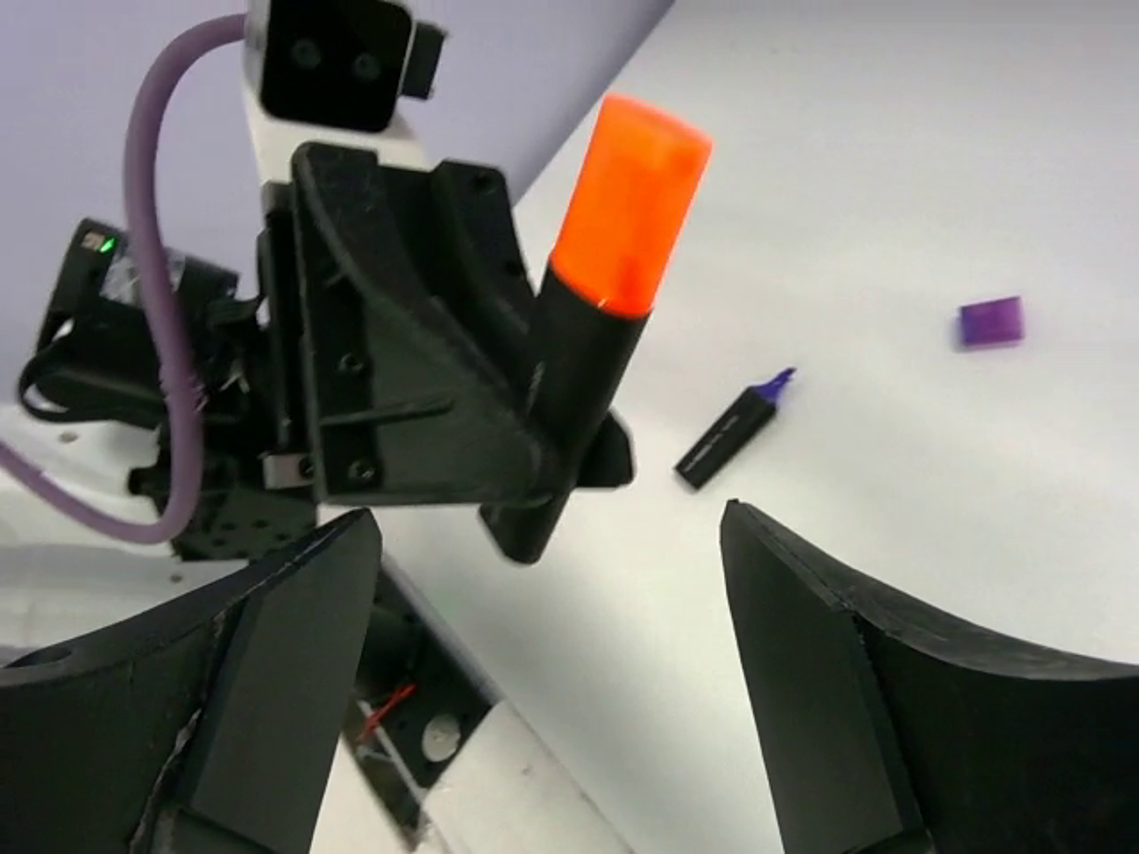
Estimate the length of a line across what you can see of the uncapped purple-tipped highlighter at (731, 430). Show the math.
True size ~ 10.1 cm
Edges: (682, 479), (793, 369)
Apparent size = sqrt((793 - 682)**2 + (479 - 369)**2) = 156 px
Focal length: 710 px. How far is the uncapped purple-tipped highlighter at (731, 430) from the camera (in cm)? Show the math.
Distance = focal length * true size / apparent size = 710 * 10.1 / 156 = 46.0 cm
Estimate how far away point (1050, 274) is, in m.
0.395
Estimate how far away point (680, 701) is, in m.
0.395
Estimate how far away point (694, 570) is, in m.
0.428
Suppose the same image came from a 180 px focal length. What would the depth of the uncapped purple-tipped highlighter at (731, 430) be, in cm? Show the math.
Distance = focal length * true size / apparent size = 180 * 10.1 / 156 = 11.7 cm
